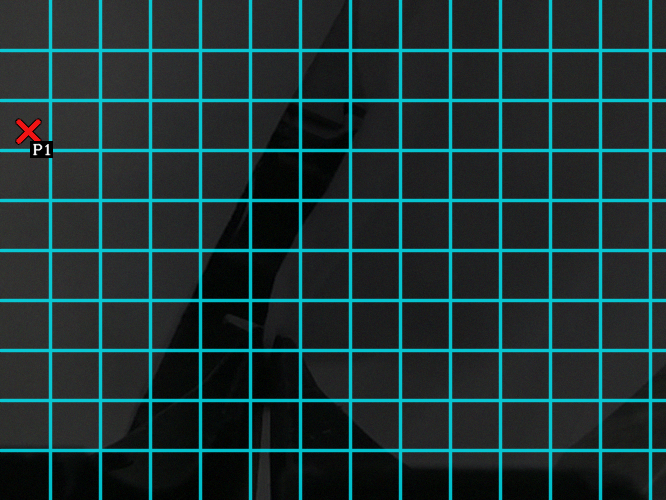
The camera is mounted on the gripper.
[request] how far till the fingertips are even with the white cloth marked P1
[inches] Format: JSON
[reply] {"value_in": 0.6}
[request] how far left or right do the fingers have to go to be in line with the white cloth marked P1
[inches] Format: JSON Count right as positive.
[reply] {"right_in": -1.8}
